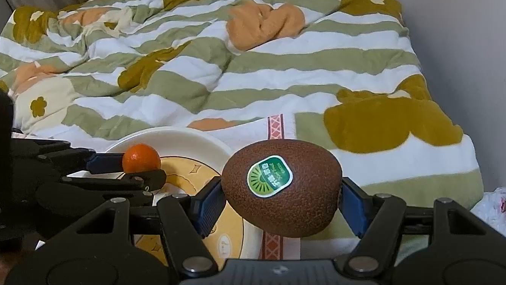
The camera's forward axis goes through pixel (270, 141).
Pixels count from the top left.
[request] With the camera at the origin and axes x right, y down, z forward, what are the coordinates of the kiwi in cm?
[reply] (1.1, 3.3, 11.1)
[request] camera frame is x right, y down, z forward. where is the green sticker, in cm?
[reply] (-0.3, 2.5, 11.5)
